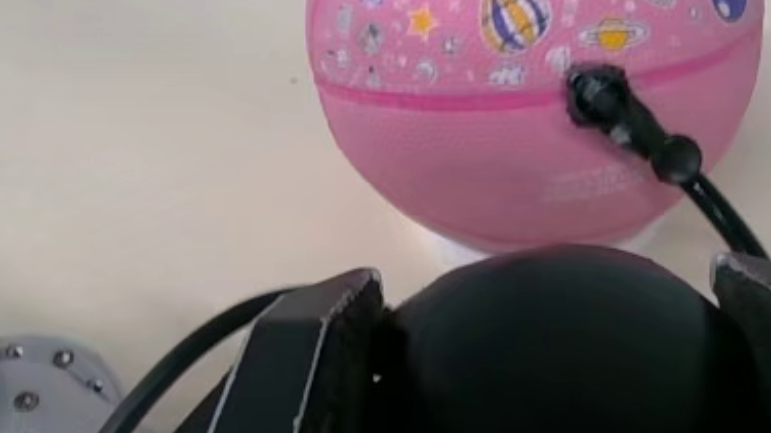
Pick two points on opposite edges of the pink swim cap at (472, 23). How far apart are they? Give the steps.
True span ≈ 16.7 cm
Endpoints: (307, 36), (761, 2)
Span in the image = √((761 - 307)² + (36 - 2)²) = 455 px
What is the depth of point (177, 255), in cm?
36.8
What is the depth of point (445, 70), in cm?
25.9
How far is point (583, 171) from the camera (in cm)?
27.2
